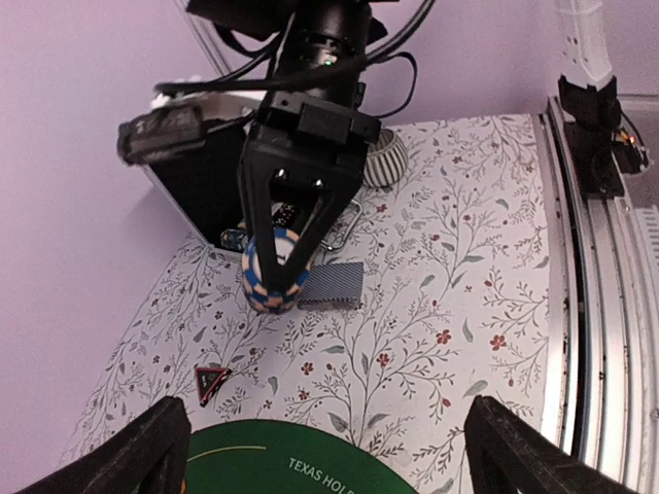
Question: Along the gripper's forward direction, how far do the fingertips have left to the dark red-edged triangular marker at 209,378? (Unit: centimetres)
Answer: Looking down the gripper's axis, the fingertips are behind the dark red-edged triangular marker at 209,378 by 26.0 cm.

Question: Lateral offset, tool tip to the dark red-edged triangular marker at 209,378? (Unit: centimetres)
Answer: The arm's lateral step to align the jaws with the dark red-edged triangular marker at 209,378 is 16.5 cm to the left.

